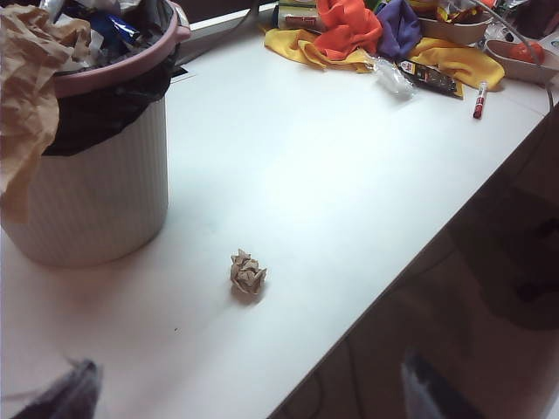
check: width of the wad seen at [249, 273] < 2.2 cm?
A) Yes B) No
B
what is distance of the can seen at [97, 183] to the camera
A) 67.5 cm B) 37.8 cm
B
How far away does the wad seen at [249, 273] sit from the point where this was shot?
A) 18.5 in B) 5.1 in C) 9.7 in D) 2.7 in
A
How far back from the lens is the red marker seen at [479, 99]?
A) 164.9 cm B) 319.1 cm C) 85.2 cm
C
